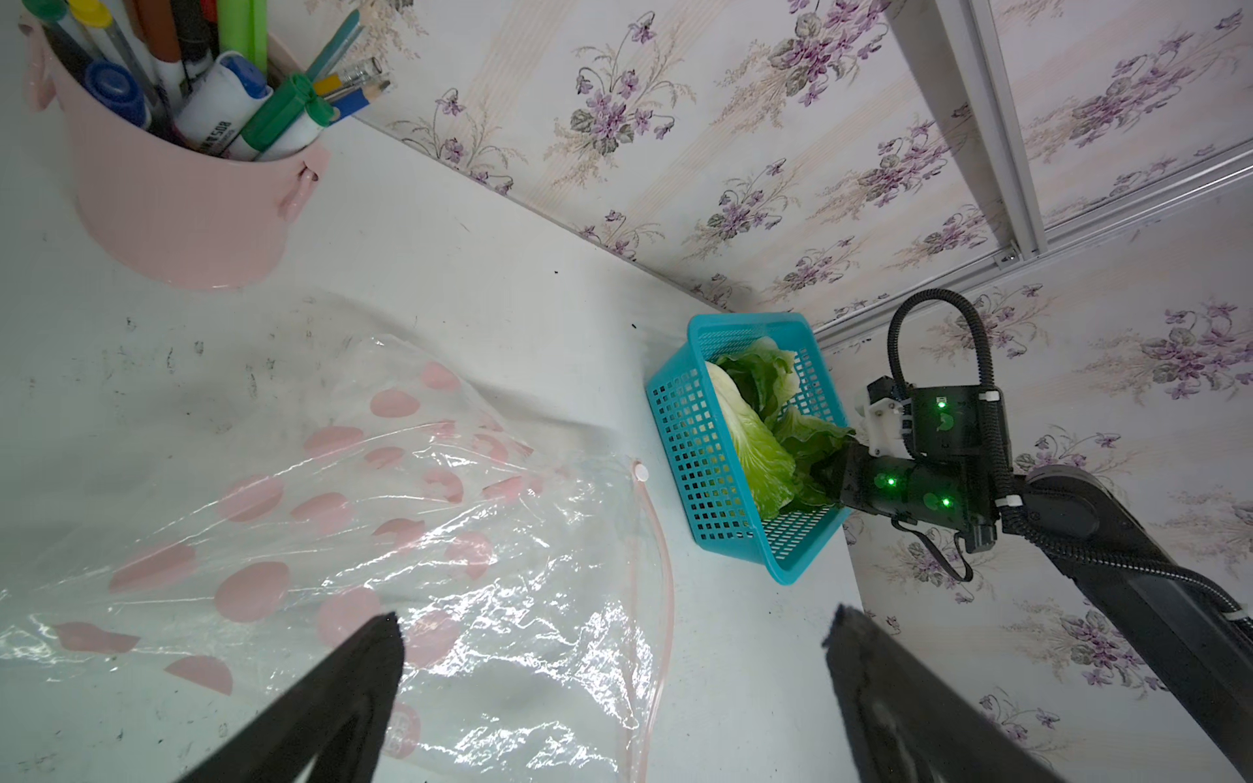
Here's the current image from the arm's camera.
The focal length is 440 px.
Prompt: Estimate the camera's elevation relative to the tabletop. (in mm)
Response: 329

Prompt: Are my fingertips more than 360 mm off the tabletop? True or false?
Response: False.

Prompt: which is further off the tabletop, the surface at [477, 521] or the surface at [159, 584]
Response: surface at [477, 521]

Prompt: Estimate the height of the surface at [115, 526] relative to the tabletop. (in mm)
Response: 0

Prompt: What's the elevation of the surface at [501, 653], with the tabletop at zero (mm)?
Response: 83

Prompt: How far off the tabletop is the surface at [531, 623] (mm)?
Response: 88

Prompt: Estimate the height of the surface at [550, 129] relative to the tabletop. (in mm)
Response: 73

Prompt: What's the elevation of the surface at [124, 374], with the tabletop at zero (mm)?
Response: 0

